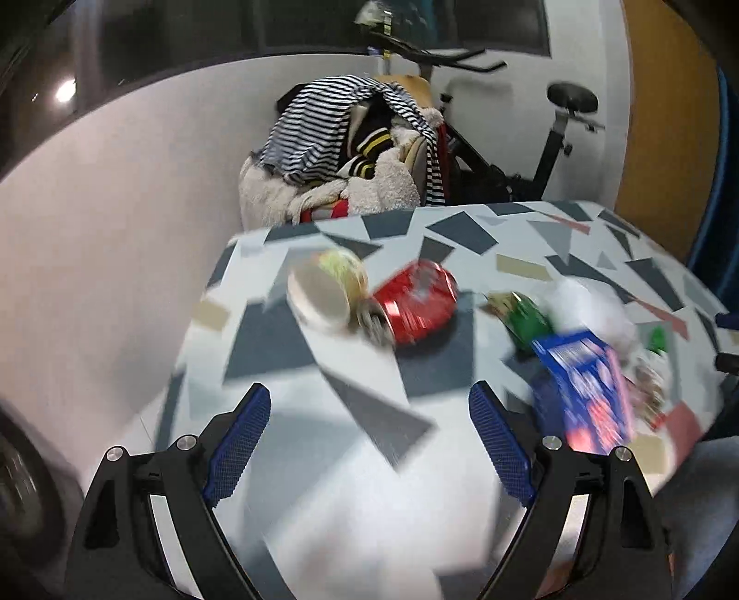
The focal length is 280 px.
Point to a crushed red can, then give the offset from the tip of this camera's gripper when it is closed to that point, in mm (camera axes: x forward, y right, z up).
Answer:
(416,306), offset (145, 48, 35)

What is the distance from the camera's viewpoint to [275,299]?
37.4cm

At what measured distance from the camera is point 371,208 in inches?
26.85

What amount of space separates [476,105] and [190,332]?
1452 mm

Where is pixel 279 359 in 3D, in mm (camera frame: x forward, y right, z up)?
(296, -95, -58)

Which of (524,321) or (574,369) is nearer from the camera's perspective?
(574,369)

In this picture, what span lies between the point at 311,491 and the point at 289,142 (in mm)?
869

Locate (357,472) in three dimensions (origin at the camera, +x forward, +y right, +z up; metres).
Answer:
(0.199, -0.008, -0.133)

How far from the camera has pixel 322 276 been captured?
0.948ft

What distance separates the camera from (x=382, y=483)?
0.190 meters

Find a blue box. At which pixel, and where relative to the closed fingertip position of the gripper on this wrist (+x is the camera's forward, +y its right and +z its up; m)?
(586, 393), offset (0.028, 0.164, -0.030)

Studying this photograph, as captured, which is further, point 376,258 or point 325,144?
point 325,144

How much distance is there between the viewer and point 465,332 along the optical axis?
297mm

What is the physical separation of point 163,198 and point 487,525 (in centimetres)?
103.4

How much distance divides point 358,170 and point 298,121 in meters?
0.268

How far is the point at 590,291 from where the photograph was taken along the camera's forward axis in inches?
9.13

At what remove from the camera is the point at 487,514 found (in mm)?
157

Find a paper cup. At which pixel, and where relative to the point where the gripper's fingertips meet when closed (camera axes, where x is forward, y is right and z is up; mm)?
[323,295], offset (172, -47, 47)

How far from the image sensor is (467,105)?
107.2cm

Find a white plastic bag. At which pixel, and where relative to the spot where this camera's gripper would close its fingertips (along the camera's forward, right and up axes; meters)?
(590, 304), offset (0.089, 0.224, 0.037)

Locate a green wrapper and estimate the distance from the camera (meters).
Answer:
(526, 319), 0.259 meters

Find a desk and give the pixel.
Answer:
[370, 484]

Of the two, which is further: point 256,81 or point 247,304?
point 256,81
